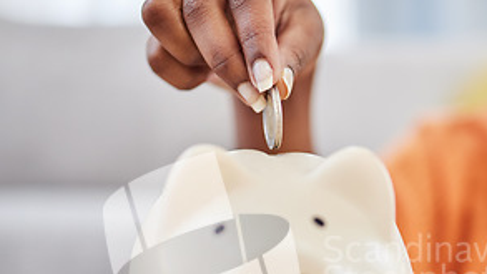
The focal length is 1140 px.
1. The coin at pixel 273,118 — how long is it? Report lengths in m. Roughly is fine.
0.03 metres.
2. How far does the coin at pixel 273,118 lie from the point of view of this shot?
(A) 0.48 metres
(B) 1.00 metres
A
